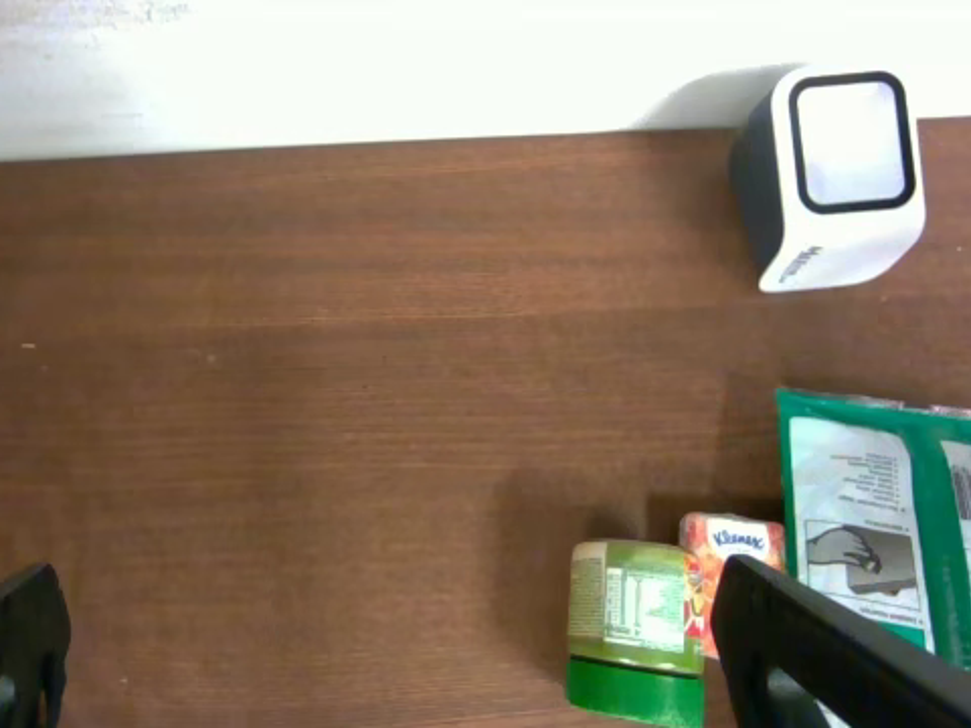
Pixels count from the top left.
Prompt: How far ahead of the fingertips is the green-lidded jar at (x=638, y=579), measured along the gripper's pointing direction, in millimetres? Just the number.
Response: 176

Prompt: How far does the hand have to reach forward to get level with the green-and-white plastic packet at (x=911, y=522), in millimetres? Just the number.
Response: 207

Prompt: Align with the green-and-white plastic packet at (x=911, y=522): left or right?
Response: right

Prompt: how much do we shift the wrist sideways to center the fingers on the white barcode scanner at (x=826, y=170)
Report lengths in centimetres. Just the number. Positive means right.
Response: +26.5

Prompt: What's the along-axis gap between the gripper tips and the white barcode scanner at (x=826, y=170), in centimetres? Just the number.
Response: 34.1

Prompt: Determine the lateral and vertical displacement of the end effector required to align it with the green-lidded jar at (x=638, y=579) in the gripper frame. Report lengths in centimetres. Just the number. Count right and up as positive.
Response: +12.2, -16.8

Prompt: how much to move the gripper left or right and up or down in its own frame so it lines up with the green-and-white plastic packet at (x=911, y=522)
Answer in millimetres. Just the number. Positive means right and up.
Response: +278, -158

